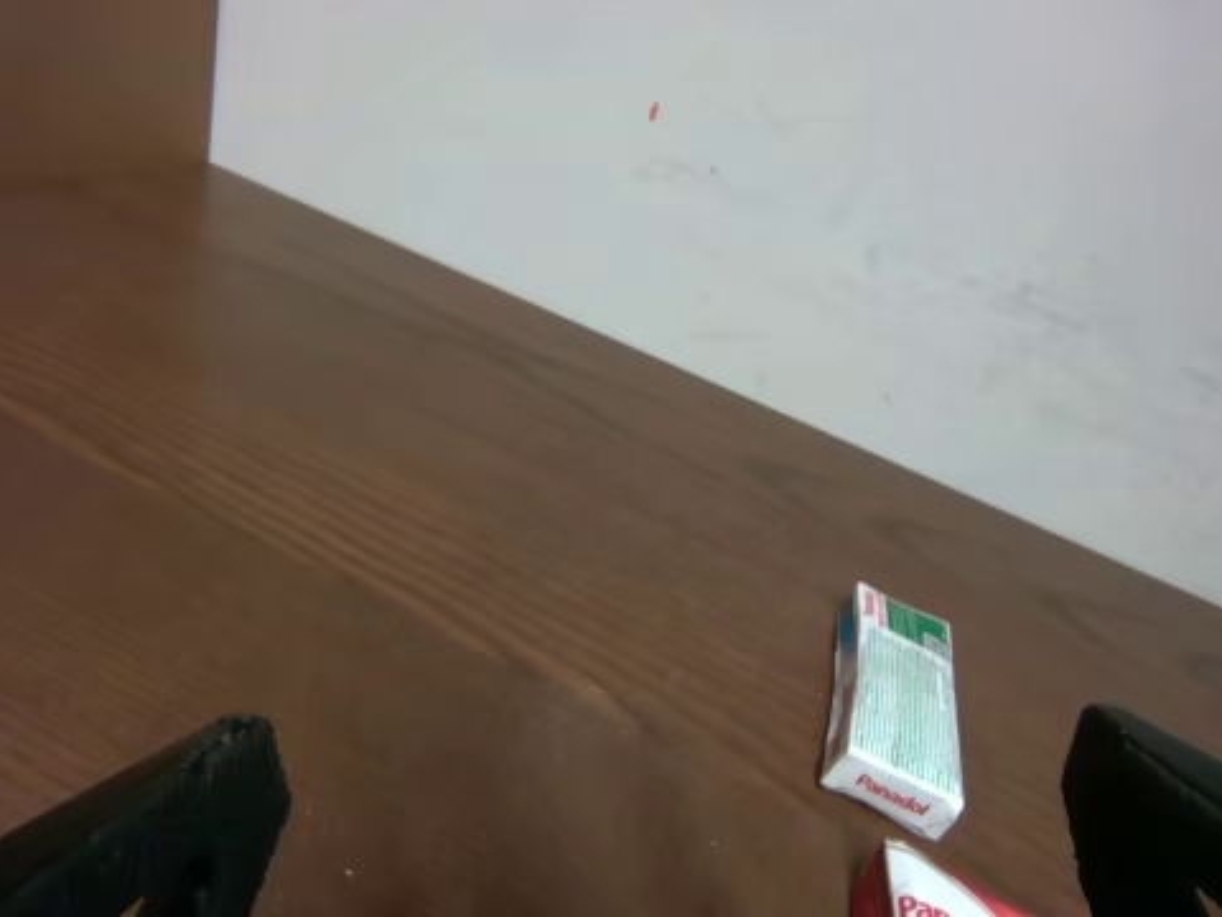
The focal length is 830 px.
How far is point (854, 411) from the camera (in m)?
0.615
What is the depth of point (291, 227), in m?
0.630
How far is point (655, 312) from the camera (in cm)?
62.7
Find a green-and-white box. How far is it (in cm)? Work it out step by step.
Position in the image: (894, 729)
Opposite edges: (834, 704), (956, 718)
Apparent span = √((956 − 834)² + (718 − 704)²) = 123 px
Physical span ≈ 5.2 cm
Depth = focal length × physical span / apparent span = 830 × 5.2 / 123 = 35.1 cm
